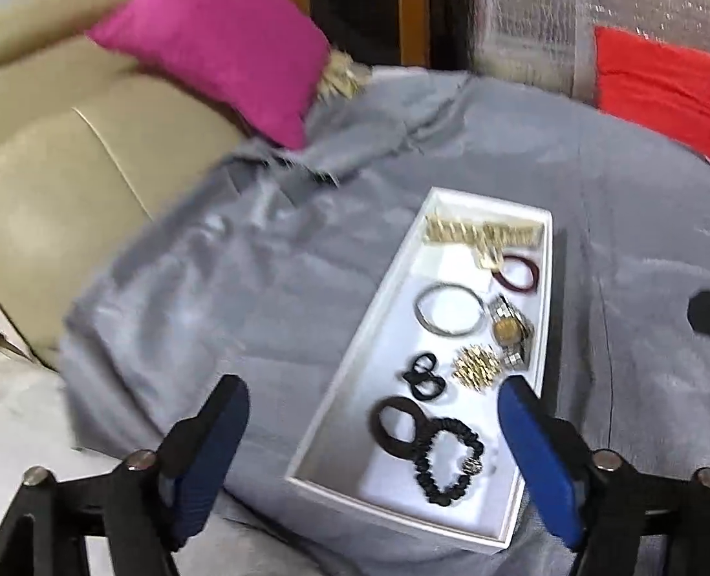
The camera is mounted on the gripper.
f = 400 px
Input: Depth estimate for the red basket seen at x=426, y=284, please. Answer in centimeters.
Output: This photo doesn't show any red basket.
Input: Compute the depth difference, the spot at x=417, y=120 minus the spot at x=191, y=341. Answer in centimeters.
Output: The distance from the camera to the spot at x=417, y=120 exceeds that to the spot at x=191, y=341 by 30.1 centimetres.
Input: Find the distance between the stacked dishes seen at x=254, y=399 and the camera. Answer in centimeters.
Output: I can't find the stacked dishes in this picture.
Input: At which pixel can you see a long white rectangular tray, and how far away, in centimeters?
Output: x=538, y=336, 28.6 centimetres
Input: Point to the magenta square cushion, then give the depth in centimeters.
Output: x=222, y=41, 48.4 centimetres
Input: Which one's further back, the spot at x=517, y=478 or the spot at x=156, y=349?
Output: Looking at the spot at x=517, y=478 and the spot at x=156, y=349, the one further back is the spot at x=156, y=349.
